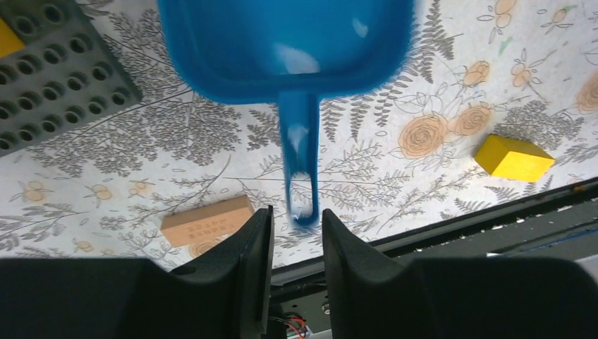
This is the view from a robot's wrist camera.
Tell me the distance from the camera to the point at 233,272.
70 mm
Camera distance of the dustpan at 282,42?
117 mm
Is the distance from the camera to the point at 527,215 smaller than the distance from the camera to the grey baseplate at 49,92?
No
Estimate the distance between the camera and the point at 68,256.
269 mm
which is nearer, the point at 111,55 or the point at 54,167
The point at 111,55
